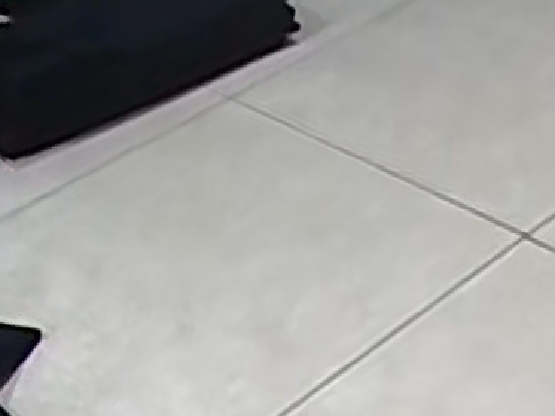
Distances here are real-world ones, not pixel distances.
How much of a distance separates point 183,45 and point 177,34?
0.013 meters

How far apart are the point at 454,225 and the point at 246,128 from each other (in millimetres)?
263

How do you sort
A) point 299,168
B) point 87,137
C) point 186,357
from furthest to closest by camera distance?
point 87,137 → point 299,168 → point 186,357

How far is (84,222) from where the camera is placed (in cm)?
100.4

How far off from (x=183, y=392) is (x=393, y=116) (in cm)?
43.4

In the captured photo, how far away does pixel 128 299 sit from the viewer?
917 millimetres

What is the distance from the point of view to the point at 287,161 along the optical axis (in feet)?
3.286

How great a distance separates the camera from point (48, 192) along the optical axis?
106.6 cm

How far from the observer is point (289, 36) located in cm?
121.7

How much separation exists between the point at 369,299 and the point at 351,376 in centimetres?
9.5

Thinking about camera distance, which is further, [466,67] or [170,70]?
[170,70]

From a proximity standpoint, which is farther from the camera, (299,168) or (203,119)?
(203,119)

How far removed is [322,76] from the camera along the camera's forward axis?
3.890ft

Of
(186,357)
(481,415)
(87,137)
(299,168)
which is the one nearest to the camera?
(481,415)

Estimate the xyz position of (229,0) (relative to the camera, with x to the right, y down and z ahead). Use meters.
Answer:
(-0.052, -0.228, 1.211)

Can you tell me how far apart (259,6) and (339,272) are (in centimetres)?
41.4

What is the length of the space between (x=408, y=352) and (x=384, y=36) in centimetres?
42.3

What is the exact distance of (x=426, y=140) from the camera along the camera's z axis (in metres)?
1.128

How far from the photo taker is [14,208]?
3.449 ft

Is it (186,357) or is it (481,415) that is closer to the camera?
(481,415)

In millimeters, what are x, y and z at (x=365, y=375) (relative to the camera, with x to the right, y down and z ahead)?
(63, 120, 797)

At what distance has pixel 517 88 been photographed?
1.053m

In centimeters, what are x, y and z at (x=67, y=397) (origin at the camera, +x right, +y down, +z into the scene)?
(-15.3, 13.9, 82.0)
